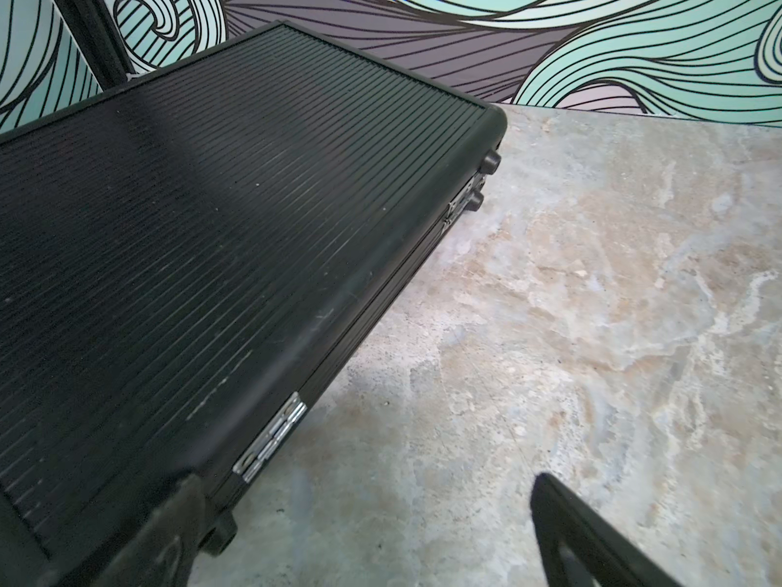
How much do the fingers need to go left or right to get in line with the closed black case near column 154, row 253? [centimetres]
left 9.3 centimetres
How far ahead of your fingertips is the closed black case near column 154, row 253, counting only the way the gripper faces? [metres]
0.077 metres
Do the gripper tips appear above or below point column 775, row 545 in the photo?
above
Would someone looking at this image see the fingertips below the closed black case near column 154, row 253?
yes
